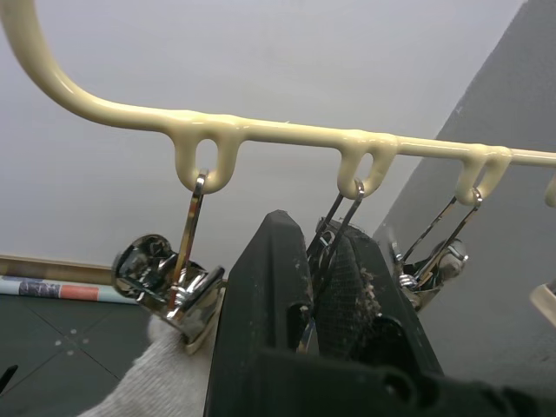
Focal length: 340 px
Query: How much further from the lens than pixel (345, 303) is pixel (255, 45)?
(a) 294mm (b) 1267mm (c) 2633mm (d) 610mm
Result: (d) 610mm
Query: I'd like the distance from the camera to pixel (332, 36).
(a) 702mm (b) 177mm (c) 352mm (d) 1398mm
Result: (a) 702mm
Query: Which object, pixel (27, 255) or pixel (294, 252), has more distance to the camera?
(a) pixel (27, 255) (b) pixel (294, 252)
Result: (a) pixel (27, 255)
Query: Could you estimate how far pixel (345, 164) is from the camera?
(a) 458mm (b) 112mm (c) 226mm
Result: (b) 112mm
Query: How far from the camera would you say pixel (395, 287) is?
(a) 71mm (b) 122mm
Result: (a) 71mm
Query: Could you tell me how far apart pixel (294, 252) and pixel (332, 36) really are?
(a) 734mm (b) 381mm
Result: (a) 734mm
